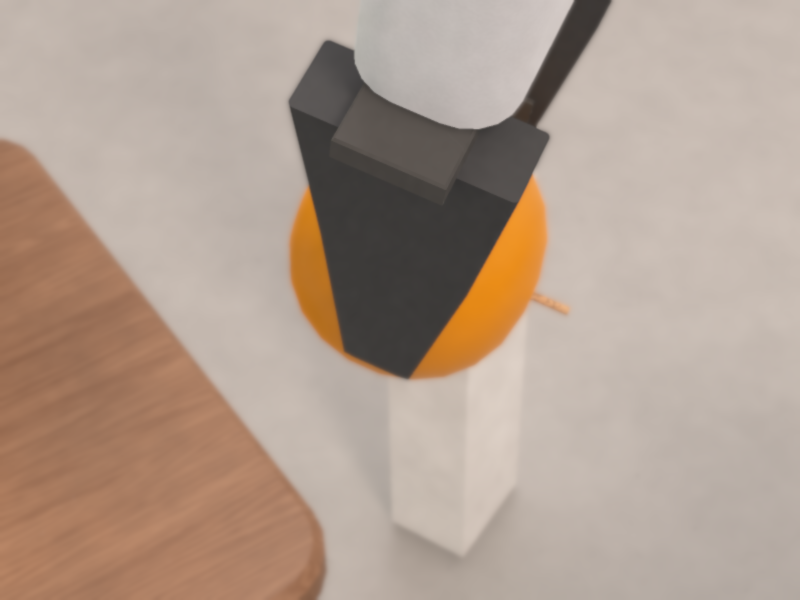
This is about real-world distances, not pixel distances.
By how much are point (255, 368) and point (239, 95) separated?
406 mm

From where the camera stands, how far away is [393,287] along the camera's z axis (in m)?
0.34

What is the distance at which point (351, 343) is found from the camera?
37.3 centimetres

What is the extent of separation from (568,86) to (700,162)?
0.18 m

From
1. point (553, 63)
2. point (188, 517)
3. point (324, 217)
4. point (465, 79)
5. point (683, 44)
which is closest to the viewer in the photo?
point (465, 79)

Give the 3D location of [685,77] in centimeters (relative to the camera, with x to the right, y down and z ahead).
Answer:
(32.1, -25.0, 176.9)

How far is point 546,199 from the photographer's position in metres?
1.63

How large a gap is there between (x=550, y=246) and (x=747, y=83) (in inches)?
13.74

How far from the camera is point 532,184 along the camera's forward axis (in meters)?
0.39

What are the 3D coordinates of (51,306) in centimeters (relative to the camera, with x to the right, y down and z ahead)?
(-20.0, 0.4, 90.3)

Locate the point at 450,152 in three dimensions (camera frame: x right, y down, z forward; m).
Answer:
(0.009, -0.025, 0.269)

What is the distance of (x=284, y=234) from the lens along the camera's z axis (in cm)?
160.3

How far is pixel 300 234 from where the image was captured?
0.39 meters

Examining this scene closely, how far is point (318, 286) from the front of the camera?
38.1cm

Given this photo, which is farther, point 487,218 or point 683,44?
point 683,44

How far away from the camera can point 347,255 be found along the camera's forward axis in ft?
1.09

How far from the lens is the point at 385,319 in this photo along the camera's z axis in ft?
1.16

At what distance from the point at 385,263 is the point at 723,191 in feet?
4.45

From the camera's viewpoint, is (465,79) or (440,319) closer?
(465,79)

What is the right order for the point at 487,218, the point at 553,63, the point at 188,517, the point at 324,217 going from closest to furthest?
the point at 487,218
the point at 324,217
the point at 553,63
the point at 188,517

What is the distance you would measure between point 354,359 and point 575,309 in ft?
3.76

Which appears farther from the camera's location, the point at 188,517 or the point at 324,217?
the point at 188,517

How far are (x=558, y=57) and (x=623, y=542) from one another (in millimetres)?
1009
